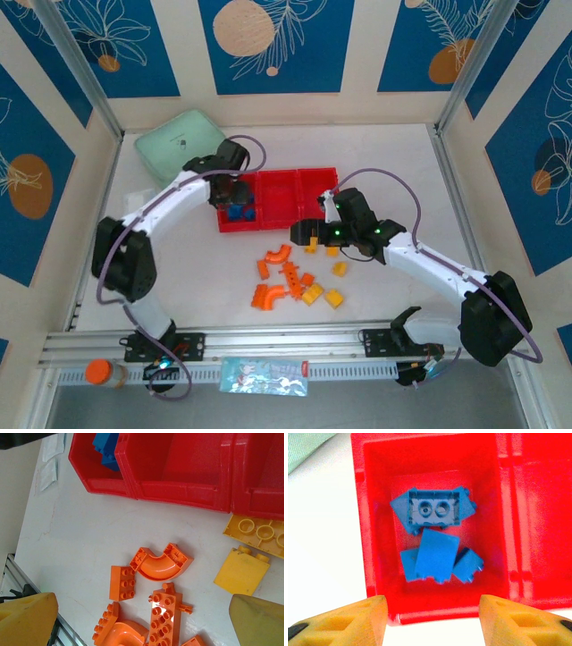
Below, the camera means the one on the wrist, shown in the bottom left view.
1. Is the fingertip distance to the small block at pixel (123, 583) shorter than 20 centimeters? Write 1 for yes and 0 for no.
1
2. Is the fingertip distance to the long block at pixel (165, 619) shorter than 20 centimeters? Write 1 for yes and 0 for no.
1
